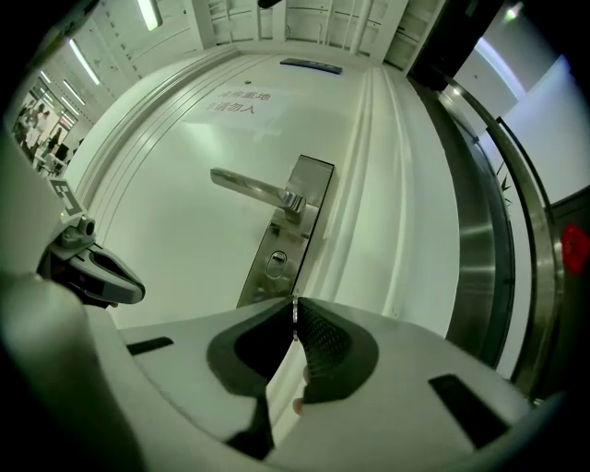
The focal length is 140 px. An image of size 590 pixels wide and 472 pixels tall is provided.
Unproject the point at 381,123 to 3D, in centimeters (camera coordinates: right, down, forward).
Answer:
(19.3, -24.7, 23.9)

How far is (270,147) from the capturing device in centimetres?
25.7

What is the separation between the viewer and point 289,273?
0.633 ft

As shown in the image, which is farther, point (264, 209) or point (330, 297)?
point (264, 209)

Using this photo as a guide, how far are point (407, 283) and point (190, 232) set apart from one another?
36.0 cm

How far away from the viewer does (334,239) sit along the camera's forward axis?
0.19m

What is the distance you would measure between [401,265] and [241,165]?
312mm

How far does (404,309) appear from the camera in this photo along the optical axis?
166 millimetres

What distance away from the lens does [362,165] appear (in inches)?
8.45

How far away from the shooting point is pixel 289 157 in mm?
251

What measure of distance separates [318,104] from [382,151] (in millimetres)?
244

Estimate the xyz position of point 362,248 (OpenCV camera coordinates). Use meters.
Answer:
(0.087, 0.021, 0.172)

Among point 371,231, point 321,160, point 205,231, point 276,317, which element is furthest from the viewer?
point 321,160

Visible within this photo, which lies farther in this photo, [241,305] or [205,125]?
[205,125]

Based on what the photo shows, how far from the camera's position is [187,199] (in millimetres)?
222

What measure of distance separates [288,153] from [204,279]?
27.2 centimetres

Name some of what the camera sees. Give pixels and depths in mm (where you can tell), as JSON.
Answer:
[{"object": "keyhole", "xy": [276, 265], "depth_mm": 195}, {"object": "handle", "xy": [250, 190], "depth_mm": 159}, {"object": "door", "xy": [175, 147]}]

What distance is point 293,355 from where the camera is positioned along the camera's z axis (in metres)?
0.14
